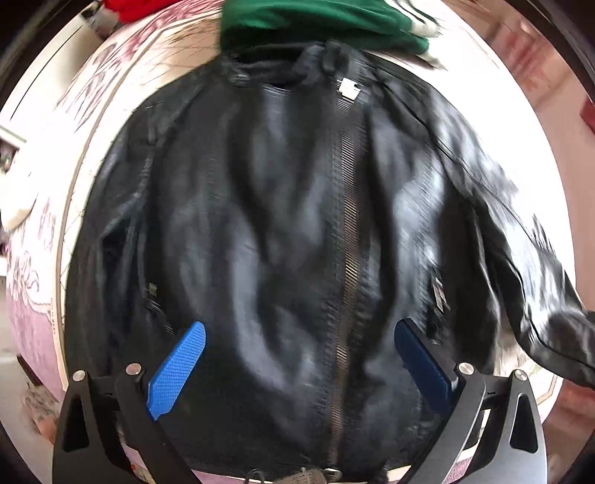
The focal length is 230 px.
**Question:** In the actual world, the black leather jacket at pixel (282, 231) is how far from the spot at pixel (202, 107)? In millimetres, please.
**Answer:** 160

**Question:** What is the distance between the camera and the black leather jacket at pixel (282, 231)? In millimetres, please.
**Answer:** 170

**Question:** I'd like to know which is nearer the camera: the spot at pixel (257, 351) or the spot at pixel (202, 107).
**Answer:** spot at pixel (257, 351)

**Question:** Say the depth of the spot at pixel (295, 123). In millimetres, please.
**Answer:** 183

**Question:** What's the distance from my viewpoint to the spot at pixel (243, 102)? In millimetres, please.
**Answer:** 188

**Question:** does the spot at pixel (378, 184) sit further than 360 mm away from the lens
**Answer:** No

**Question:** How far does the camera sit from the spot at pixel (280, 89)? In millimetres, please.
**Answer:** 190

